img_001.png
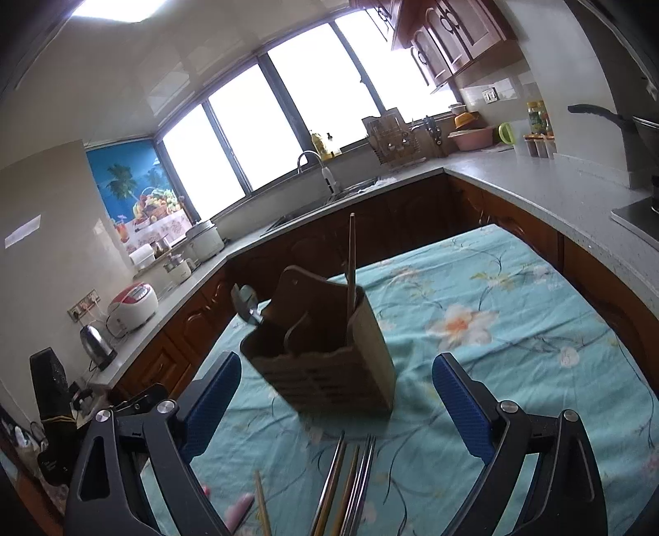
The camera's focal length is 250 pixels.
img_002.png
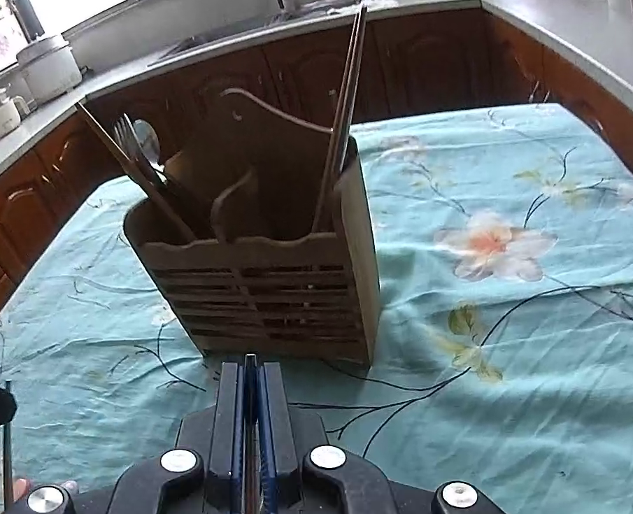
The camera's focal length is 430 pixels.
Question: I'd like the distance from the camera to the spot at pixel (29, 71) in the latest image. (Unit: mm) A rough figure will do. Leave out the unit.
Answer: 1393

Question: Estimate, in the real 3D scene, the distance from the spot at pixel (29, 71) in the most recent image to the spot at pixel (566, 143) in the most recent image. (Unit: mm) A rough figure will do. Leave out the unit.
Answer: 1884

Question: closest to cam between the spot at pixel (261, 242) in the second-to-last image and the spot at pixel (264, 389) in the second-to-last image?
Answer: spot at pixel (264, 389) in the second-to-last image

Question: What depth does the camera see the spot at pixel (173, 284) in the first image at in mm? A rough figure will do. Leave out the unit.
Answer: 1539

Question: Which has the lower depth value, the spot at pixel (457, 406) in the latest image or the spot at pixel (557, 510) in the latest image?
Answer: spot at pixel (557, 510) in the latest image

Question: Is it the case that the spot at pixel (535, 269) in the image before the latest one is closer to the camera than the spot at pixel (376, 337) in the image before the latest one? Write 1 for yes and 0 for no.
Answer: 0

